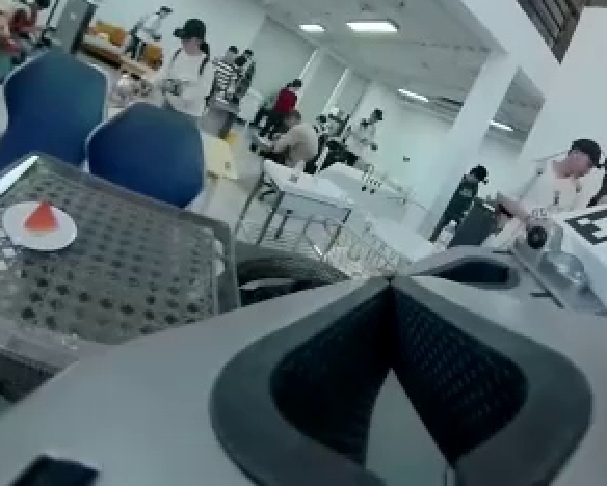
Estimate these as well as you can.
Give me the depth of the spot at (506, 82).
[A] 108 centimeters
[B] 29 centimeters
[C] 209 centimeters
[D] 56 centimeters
C
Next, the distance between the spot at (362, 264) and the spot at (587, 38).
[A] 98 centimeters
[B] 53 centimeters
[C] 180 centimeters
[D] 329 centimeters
D
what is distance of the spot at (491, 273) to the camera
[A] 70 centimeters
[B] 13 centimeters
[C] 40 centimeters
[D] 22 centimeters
D
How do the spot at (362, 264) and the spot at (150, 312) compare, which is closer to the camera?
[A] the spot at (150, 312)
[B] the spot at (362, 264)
A
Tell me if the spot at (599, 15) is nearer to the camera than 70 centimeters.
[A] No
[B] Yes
A
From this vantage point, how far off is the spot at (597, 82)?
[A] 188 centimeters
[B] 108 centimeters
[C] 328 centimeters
A
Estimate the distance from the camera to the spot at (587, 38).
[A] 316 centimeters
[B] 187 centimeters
B
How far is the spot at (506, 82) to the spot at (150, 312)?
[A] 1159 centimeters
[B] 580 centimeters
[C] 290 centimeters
C
